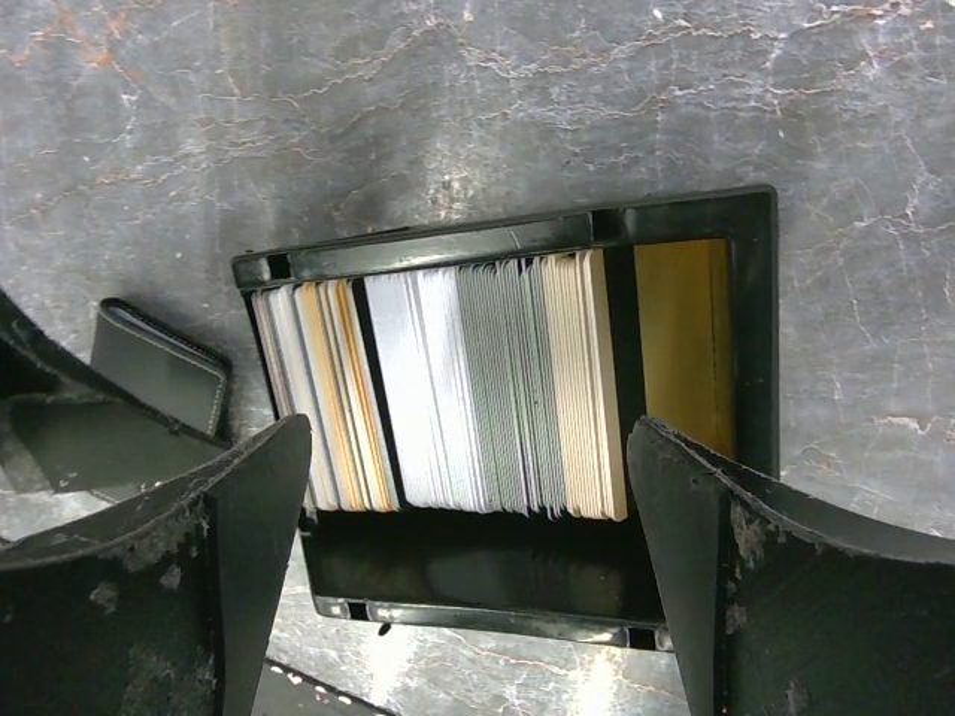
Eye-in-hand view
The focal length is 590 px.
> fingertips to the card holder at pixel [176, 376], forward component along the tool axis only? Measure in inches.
3 inches ahead.
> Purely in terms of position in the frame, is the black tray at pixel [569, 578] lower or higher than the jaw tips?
The black tray at pixel [569, 578] is lower in the frame.
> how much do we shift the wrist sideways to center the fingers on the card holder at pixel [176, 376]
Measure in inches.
Probably 5 inches to the left.
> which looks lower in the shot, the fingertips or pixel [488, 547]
In the shot, pixel [488, 547] appears lower than the fingertips.
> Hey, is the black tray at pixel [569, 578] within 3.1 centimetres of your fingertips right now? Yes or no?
no
